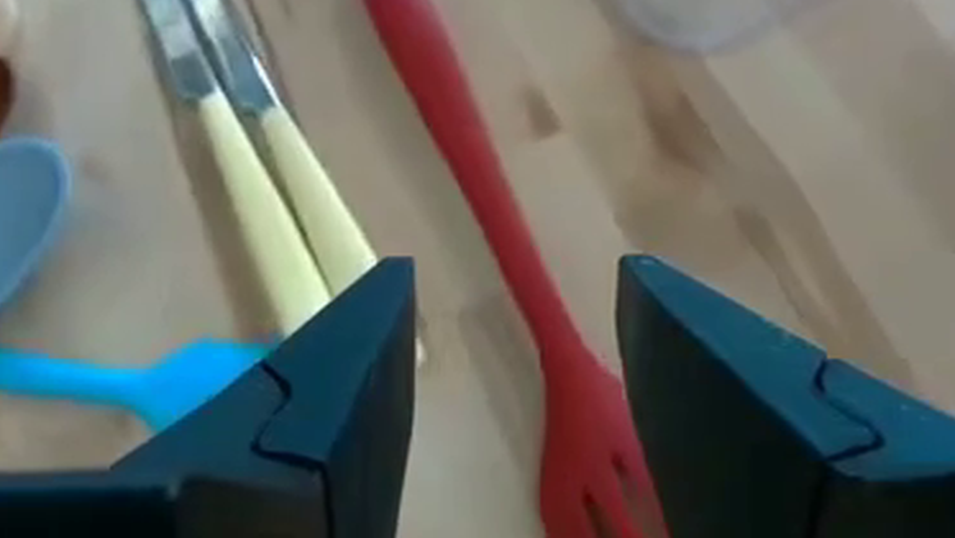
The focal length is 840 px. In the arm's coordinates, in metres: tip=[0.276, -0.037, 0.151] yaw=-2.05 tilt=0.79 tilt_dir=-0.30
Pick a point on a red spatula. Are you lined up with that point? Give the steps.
Red spatula: pixel (597, 500)
Going straight down, the gripper lands at: (586, 426)
Offset right in the picture ≈ 0.002 m
Offset up in the picture ≈ -0.021 m
Picture right, in the arm's axes = (cos(yaw), sin(yaw)) = (cos(-2.05), sin(-2.05)) = (-0.461, -0.887)
Picture up, in the arm's axes = (-sin(yaw), cos(yaw)) = (0.887, -0.461)
Move = offset right × picture right + offset up × picture up = 0.002 × (-0.461, -0.887) + (-0.021) × (0.887, -0.461) = (-0.020, 0.008) m
Goal = tip + move = (0.276, -0.037) + (-0.020, 0.008) = (0.256, -0.029) m
Distance to move = √((-0.020)² + 0.008²) = 0.022 m
Lined up (within 0.02 m)? 0.022 ≥ 0.02, so no
